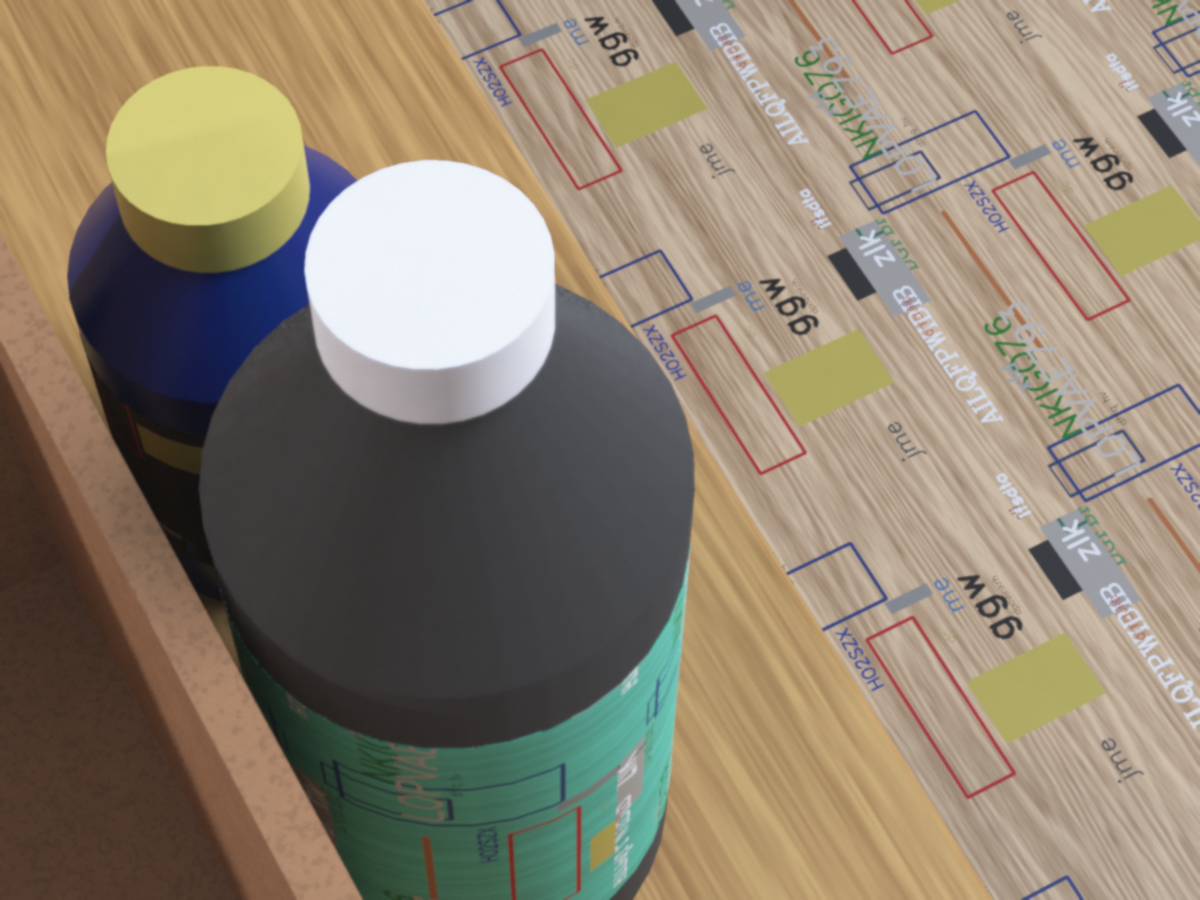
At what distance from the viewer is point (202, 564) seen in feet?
1.536

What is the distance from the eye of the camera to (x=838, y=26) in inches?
55.40

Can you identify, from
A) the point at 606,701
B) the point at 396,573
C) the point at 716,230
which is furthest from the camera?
the point at 716,230

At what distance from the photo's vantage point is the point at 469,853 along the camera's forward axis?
15.41 inches

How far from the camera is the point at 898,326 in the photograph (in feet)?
4.311

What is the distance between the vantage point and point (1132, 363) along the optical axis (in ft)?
4.280

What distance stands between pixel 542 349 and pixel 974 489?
3.185 feet

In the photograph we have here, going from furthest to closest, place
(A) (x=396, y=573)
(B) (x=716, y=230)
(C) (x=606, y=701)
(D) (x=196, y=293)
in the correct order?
(B) (x=716, y=230) > (D) (x=196, y=293) > (C) (x=606, y=701) > (A) (x=396, y=573)

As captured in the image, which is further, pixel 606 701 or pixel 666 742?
pixel 666 742

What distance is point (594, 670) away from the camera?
349 millimetres

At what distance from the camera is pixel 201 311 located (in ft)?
1.331

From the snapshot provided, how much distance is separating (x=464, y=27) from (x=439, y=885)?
104.5 cm

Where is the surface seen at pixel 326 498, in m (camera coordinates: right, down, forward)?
(-0.035, 0.006, 0.331)

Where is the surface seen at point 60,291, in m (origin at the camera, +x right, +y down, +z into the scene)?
(-0.107, -0.031, 0.513)

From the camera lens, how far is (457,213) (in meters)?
0.315

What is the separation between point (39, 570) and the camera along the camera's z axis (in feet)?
1.570

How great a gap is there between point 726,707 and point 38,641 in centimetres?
12.6

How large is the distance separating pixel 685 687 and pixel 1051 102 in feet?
3.170

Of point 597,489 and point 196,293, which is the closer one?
point 597,489

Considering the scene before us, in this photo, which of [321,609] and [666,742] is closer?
[321,609]

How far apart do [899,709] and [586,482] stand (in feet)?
2.935

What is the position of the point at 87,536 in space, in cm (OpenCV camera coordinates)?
(-7.6, 1.3, 38.5)

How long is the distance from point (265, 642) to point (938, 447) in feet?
3.134
